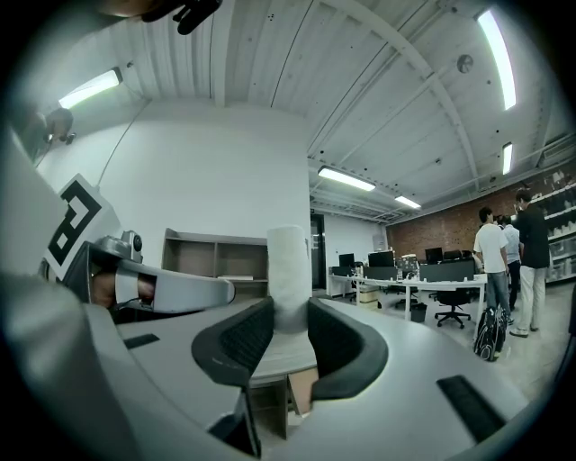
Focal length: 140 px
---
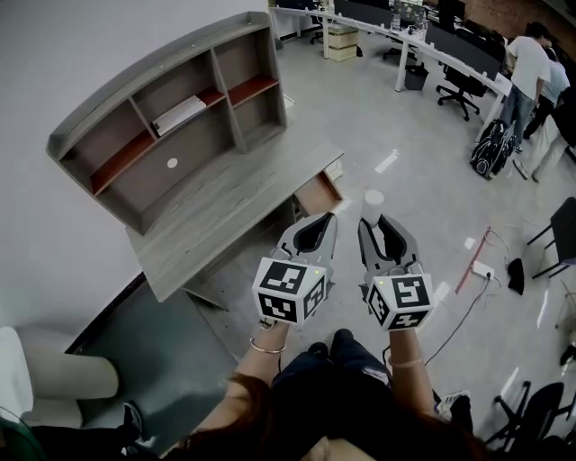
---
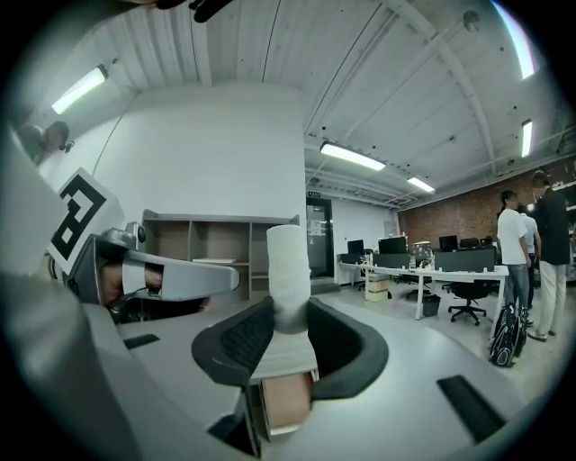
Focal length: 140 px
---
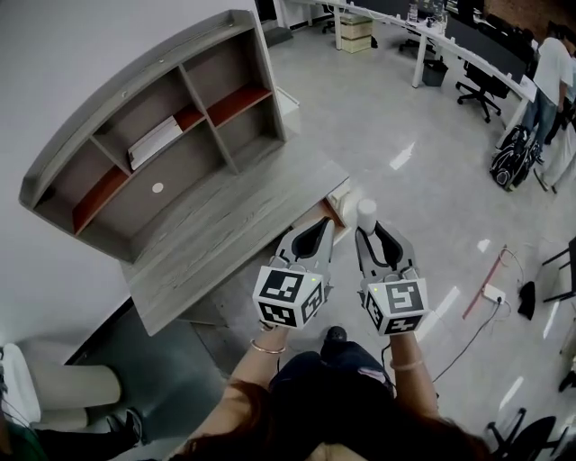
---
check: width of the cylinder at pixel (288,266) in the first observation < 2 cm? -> No
